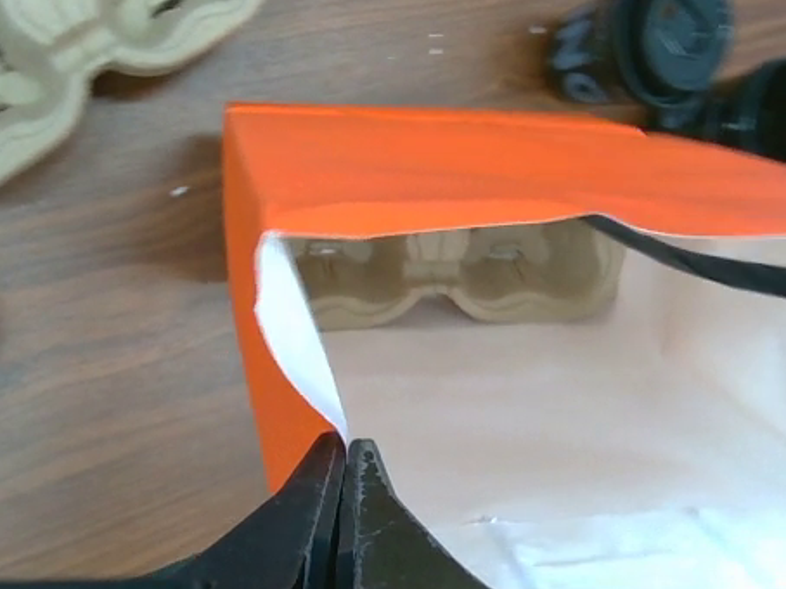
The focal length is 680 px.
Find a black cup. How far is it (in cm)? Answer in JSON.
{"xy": [648, 44], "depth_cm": 39.0}
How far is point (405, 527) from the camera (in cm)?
9.0
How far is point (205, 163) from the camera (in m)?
0.404
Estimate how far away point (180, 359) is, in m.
0.418
